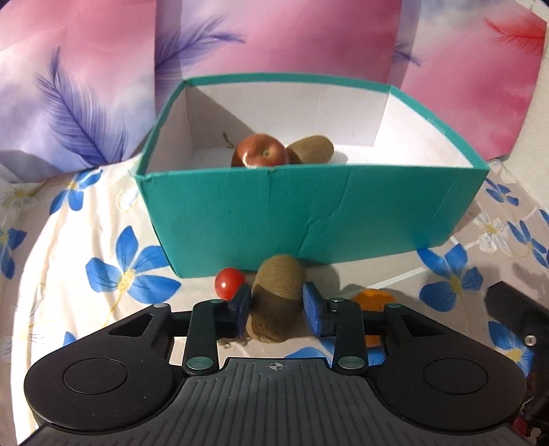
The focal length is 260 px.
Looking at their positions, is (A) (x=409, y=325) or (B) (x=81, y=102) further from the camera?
(B) (x=81, y=102)

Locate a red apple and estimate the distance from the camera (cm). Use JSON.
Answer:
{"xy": [261, 154], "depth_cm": 25.0}

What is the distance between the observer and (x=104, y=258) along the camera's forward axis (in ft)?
0.696

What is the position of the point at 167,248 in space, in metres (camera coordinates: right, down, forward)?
(-0.077, 0.016, 0.174)

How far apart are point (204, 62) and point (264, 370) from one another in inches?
14.50

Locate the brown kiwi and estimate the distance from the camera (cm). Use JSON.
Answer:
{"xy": [276, 295], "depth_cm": 15.1}

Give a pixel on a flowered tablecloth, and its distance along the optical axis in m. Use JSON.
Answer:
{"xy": [113, 274], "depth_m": 0.202}

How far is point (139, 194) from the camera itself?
273mm

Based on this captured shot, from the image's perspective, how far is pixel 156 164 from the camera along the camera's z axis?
17.0 cm

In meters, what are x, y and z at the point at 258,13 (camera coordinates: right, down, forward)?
(-0.022, -0.289, 0.258)

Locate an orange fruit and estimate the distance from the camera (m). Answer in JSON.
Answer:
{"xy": [372, 297], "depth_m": 0.170}

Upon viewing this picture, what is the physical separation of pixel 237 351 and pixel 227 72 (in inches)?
13.44

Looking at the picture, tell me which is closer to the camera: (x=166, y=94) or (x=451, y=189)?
(x=451, y=189)

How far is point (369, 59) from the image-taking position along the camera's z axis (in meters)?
0.338

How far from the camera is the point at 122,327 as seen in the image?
0.076 m

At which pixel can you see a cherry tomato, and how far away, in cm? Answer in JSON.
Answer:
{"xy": [229, 283], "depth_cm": 17.6}

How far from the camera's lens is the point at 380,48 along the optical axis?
1.071 ft

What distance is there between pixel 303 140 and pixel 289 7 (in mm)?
201

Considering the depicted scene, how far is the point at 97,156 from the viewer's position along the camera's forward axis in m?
0.297

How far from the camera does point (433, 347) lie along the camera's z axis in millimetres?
62

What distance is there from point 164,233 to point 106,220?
5.61 inches

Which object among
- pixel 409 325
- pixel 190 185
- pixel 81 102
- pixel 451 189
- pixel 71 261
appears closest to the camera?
pixel 409 325

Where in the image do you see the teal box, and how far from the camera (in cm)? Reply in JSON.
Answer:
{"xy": [292, 213], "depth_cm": 16.4}
